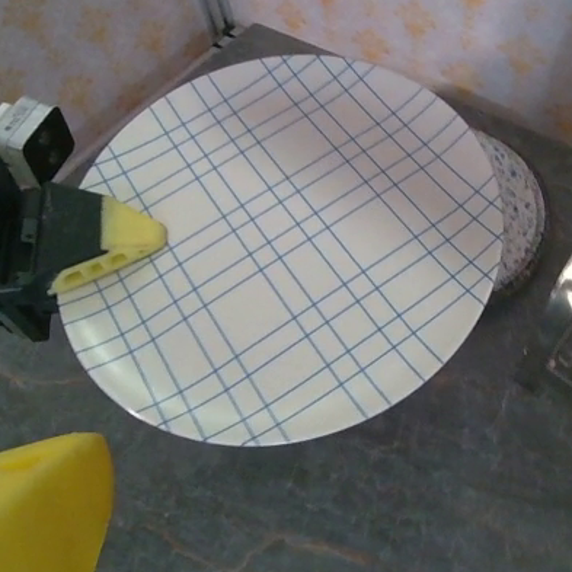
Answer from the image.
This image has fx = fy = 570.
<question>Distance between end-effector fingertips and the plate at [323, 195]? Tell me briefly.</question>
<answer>Roughly 0.254 m.</answer>
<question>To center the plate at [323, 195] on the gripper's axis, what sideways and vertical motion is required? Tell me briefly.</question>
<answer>Move the gripper 0.024 m left and 0.049 m down.</answer>
